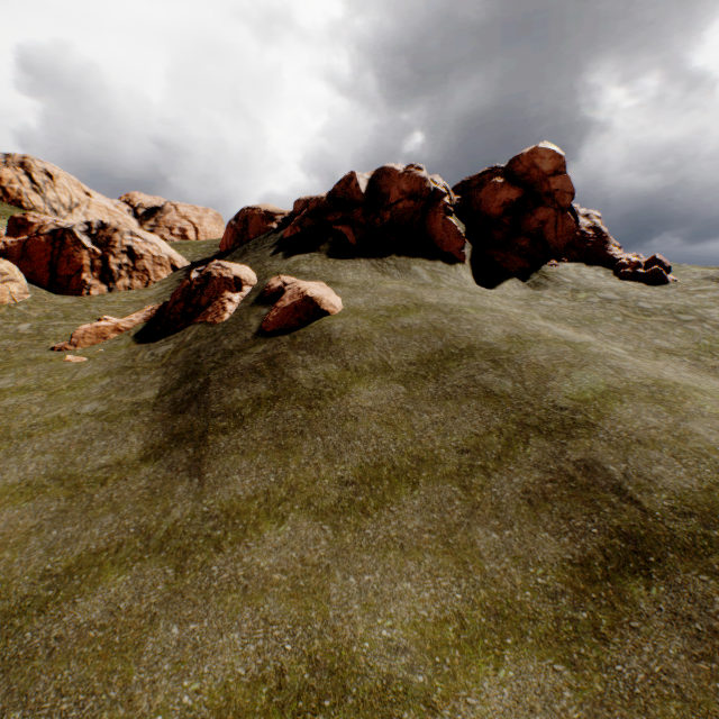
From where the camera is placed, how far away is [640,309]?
18.0 m

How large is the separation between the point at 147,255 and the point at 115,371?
18.0 metres

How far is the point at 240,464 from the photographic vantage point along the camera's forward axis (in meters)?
8.76

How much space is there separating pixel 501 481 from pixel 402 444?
2.44m

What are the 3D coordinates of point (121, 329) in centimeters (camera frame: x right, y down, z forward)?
(-1256, -157, 1900)

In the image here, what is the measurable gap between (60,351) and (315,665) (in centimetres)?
1894

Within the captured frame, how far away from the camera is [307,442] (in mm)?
9156

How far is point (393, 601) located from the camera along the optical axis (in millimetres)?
6309

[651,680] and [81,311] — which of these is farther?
[81,311]

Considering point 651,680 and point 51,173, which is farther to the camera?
point 51,173

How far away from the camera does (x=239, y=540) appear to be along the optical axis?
7176 millimetres

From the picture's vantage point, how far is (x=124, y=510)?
8219 mm

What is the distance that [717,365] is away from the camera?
13.5 metres

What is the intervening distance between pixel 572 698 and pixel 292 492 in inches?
226

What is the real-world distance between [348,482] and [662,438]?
7415 millimetres

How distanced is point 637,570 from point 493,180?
86.0 feet

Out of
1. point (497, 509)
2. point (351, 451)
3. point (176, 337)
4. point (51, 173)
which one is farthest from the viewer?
point (51, 173)

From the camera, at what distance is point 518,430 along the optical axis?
9.33 m

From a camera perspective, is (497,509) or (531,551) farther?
(497,509)

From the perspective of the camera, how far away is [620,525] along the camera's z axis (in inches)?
277

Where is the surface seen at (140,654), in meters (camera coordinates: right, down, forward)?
(-3.42, 4.62, 5.63)

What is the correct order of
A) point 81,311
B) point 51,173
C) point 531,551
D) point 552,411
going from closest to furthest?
point 531,551, point 552,411, point 81,311, point 51,173

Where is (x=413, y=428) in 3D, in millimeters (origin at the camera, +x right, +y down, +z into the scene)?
(1455, 1845, 9602)
